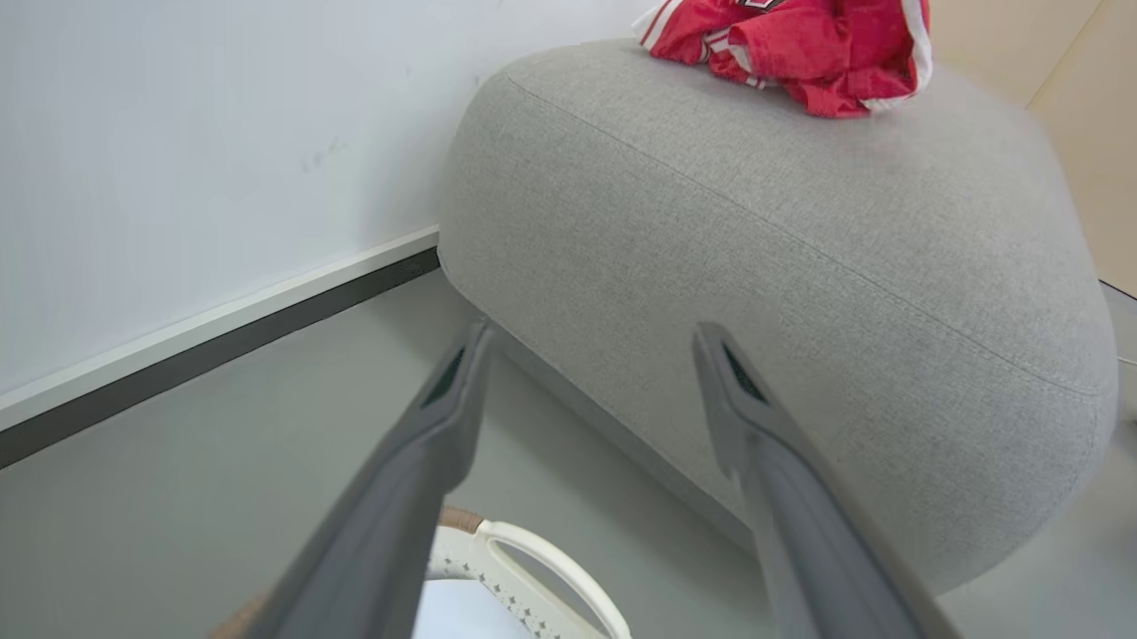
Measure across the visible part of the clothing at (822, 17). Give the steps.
Physical size ≈ 22.6 cm
Opposite edges: (641, 17), (927, 17)
Apparent size = 927 − 641 = 286 px
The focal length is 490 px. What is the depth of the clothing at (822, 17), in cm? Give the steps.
Depth = focal length × physical size / apparent size = 490 × 22.6 / 286 = 38.7 cm
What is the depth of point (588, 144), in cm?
37.7
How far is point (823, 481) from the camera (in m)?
0.067
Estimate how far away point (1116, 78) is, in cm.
99.5
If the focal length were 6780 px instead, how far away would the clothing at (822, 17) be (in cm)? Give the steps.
Depth = focal length × physical size / apparent size = 6780 × 22.6 / 286 = 535.8 cm
